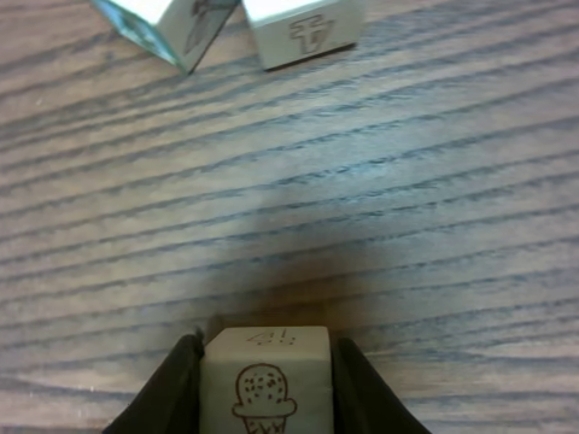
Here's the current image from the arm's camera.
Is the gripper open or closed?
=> Closed around a block
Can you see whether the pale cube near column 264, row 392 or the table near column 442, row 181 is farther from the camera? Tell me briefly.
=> the table
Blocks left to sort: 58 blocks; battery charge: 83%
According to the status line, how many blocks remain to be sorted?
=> There are 58 blocks left to sort.
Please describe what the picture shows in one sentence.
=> Two dark gripper fingers flank a white block bearing an ice cream cone drawing, above a wood-grained surface on which two other pale blocks are partly visible at the top.
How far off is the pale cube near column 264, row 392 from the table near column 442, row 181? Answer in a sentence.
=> My estimate is 3.1 inches.
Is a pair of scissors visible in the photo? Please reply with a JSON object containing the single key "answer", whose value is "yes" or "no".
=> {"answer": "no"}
